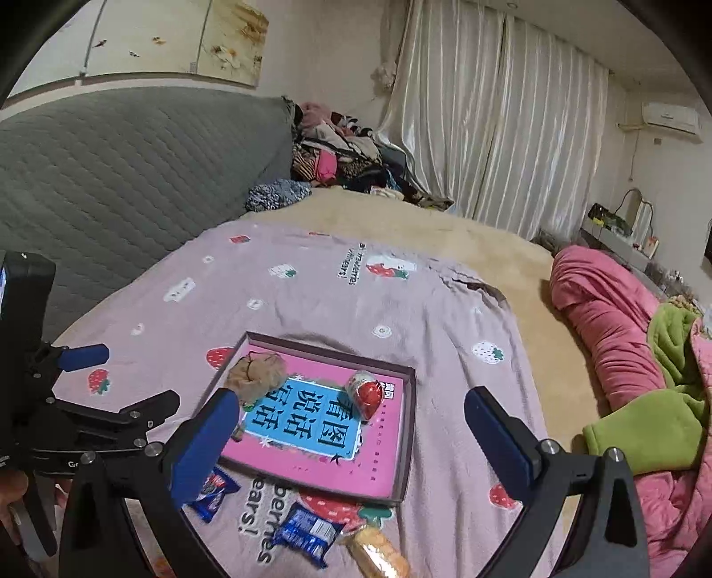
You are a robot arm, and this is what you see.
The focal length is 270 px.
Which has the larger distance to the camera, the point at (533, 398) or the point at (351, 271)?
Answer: The point at (351, 271) lies farther out.
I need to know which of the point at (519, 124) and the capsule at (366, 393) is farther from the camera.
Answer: The point at (519, 124) sits farther back.
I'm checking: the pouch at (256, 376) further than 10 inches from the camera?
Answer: yes
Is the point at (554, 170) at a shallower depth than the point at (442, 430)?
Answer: no
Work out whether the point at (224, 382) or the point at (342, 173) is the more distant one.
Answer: The point at (342, 173) is further.
